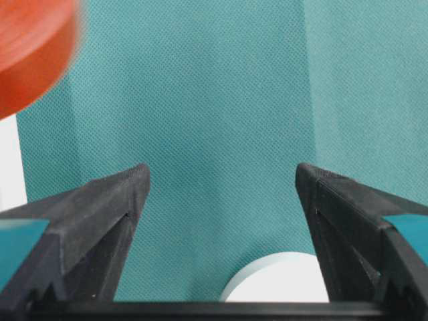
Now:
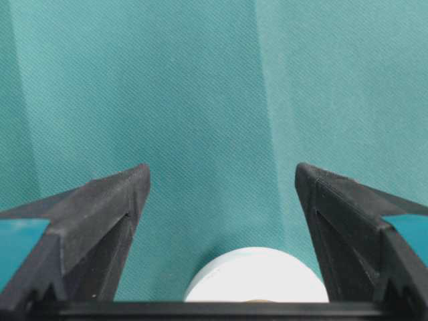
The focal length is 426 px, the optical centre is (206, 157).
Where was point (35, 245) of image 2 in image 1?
on the gripper
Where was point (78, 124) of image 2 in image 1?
[122, 120]
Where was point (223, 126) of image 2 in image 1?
[266, 130]
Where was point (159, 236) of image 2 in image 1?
[197, 236]
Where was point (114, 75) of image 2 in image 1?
[161, 73]
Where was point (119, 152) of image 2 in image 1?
[162, 151]
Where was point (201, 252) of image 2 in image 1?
[239, 254]
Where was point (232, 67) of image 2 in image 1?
[279, 71]
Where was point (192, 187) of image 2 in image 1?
[233, 189]
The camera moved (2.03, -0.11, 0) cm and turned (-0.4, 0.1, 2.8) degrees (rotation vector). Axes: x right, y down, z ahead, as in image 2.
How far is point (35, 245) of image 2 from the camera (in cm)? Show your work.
In image 1: it moves with the camera, so can't triangulate
Depth by eye ≈ 9.1 cm
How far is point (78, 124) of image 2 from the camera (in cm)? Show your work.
In image 1: (122, 120)
Lens distortion: small
With the camera's turn undone = (122, 120) rotated by (0.4, -0.1, -2.8) degrees = (119, 121)
Disparity in x = 119 - 78 = 41 px
Pixels from centre = 119 - 206 = -87 px
Depth = (focal length * move right - pixels from centre * move ahead) / disparity = (426 * 2.03 - (-87) * 0) / 41 = (864.78 - 0) / 41 = 864.78 / 41 = 21.1 cm
